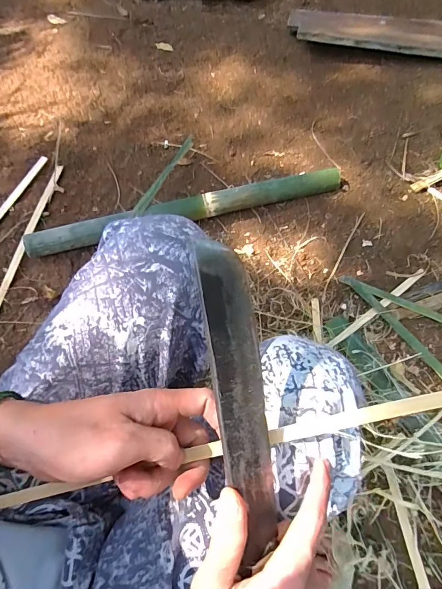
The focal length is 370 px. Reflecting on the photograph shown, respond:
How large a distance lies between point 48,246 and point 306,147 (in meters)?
0.715

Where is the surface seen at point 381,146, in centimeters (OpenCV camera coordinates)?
(44.2, -40.8, 97.2)

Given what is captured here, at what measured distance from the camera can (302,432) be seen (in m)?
0.270

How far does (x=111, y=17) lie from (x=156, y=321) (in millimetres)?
1505

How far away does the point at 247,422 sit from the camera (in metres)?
0.247

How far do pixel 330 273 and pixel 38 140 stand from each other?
898mm

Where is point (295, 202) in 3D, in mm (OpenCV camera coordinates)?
(193, -237, 926)

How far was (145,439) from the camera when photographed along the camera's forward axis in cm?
25.0

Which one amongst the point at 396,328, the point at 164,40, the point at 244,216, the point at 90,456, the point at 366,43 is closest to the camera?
the point at 90,456

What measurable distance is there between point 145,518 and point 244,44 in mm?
1395

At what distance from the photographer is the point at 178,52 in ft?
3.983

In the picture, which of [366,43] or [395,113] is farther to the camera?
[366,43]

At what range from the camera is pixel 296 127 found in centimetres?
105.1

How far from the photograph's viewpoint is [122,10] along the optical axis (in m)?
1.355

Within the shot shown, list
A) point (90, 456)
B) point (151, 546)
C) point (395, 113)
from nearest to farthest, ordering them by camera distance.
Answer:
point (90, 456) < point (151, 546) < point (395, 113)

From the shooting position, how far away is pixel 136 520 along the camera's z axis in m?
0.346

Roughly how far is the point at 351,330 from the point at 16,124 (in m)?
1.116

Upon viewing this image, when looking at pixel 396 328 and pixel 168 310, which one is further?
pixel 396 328

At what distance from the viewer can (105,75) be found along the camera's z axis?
1.186 meters

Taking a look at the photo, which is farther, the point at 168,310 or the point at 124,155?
the point at 124,155

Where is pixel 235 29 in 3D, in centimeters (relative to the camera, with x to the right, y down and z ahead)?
(5.2, -92.2, 124.5)

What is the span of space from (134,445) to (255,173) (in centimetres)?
88.0

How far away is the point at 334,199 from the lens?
0.917m
